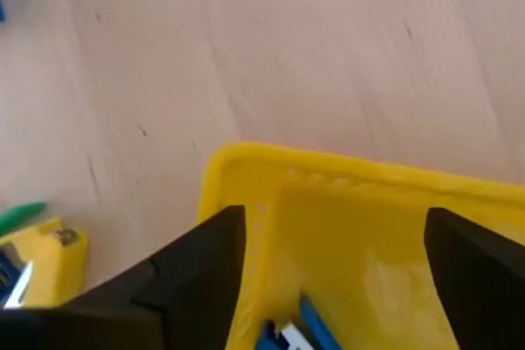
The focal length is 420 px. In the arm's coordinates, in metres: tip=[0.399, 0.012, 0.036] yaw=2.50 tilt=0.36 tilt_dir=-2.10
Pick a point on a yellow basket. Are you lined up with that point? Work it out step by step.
Yellow basket: at (335, 207)
Spot straight below the gripper: (335, 207)
Offset right in the image ≈ 0.000 m
Offset up in the image ≈ 0.000 m
Image right, in the arm's axes = (cos(yaw), sin(yaw)) = (cos(2.50), sin(2.50)) = (-0.801, 0.598)
Image up, in the arm's axes = (-sin(yaw), cos(yaw)) = (-0.598, -0.801)
Move = offset right * image right + offset up * image up = 0.000 * (-0.801, 0.598) + 0.000 * (-0.598, -0.801) = (0.000, 0.000) m
Target = tip + move = (0.399, 0.012) + (0.000, 0.000) = (0.399, 0.012) m
Length of the move = sqrt(0.000^2 + 0.000^2) = 0.000 m
Lined up (within 0.02 m)? 0.000 < 0.02, so yes
